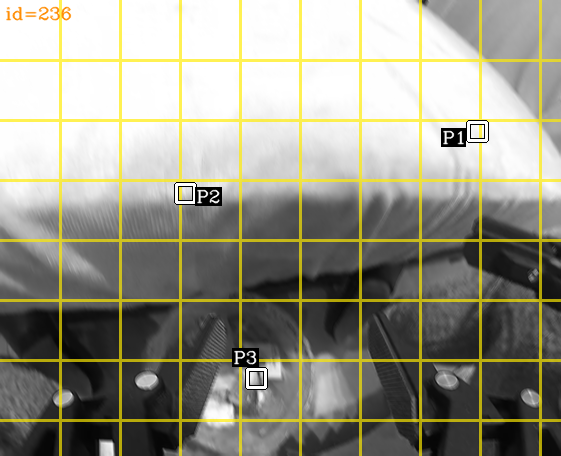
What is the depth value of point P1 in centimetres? About 29.0 cm
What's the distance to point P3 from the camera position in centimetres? About 47.1 cm
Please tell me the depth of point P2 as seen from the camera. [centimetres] About 15.0 cm
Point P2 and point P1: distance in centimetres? About 32.6 cm
